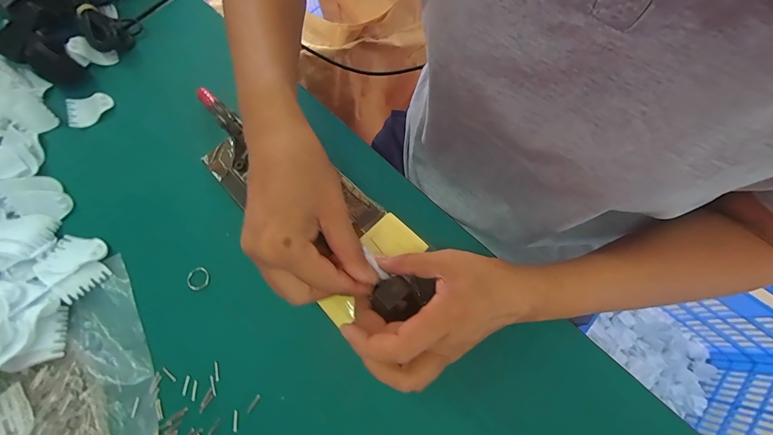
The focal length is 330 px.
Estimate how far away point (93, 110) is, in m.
0.38
